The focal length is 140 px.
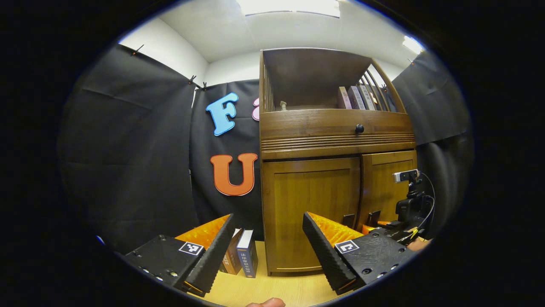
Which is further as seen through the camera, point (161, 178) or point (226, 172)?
point (226, 172)

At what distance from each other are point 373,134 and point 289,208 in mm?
345

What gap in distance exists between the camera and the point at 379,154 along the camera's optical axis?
30.9 centimetres

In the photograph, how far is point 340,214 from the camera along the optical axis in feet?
1.039

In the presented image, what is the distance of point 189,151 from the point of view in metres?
0.803

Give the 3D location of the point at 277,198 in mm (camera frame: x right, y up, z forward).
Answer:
(17, -129, 337)

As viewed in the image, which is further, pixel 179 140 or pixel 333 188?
pixel 179 140

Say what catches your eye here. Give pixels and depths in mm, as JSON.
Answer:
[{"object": "shoe cabinet", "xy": [336, 204], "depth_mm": 321}]

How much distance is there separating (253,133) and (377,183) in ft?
2.470

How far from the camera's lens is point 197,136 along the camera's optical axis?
0.831m

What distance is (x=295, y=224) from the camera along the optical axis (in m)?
0.329

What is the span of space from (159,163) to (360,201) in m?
0.908

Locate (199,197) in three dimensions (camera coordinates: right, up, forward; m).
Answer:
(-0.497, -0.333, 0.802)

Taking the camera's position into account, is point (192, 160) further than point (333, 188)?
Yes

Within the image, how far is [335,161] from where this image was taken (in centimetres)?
32.6

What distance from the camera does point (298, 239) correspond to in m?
0.326

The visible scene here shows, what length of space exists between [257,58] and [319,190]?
187.3cm

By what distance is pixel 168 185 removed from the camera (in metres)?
0.585
